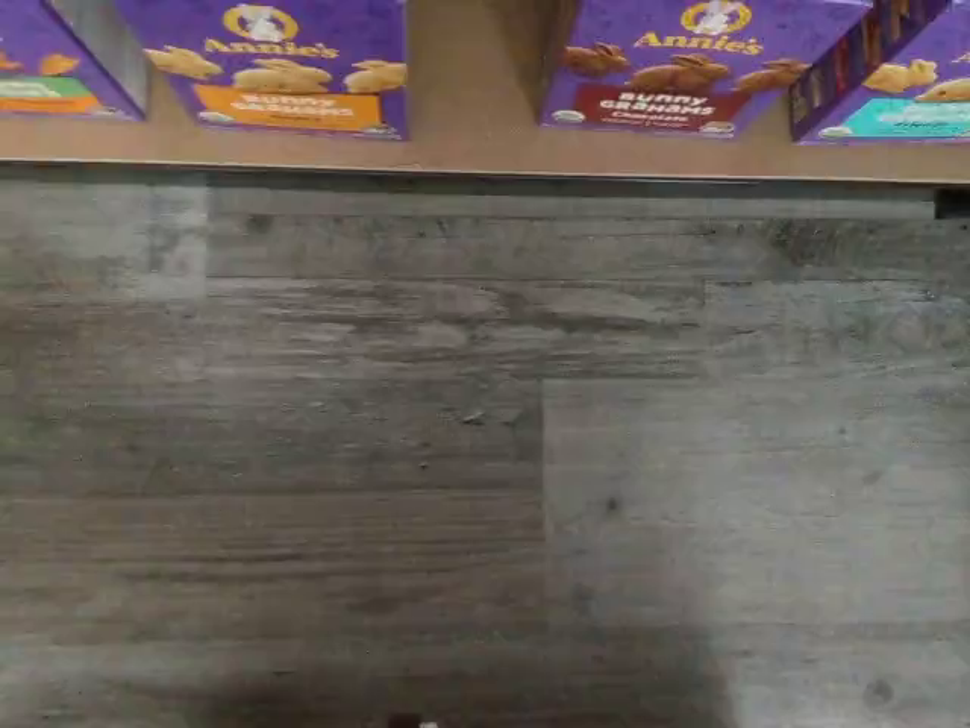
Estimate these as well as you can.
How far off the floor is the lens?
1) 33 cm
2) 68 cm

2

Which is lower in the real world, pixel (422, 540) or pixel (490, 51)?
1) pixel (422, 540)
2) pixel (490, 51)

1

